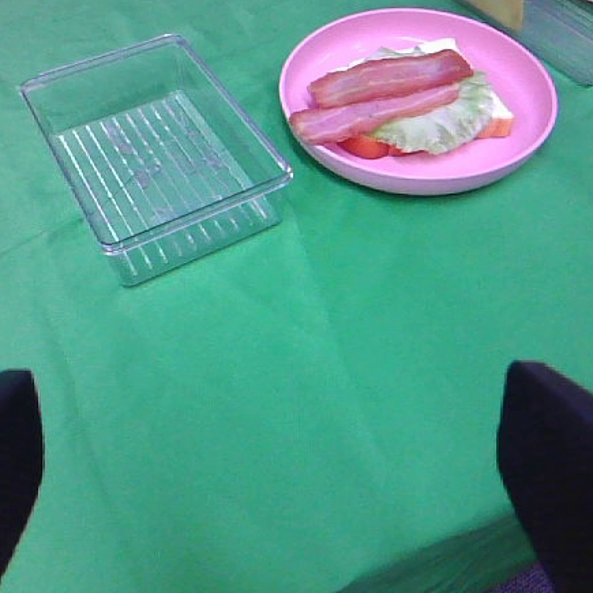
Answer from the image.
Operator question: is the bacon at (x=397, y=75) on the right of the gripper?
Yep
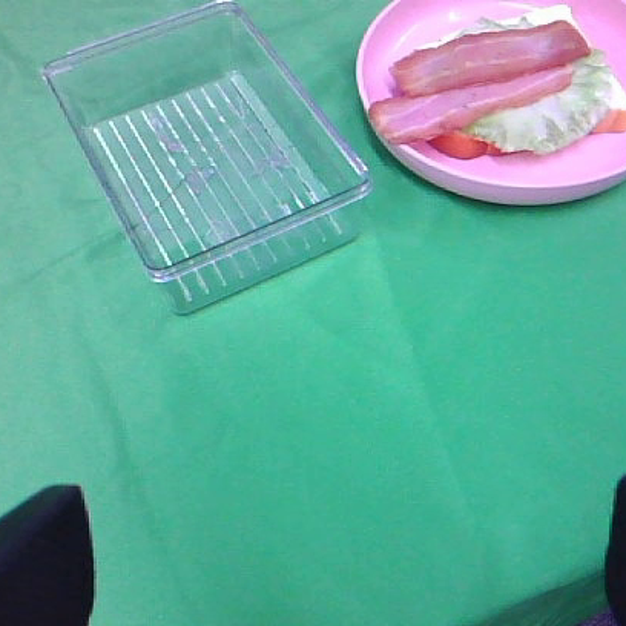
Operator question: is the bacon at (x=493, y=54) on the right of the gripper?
Yep
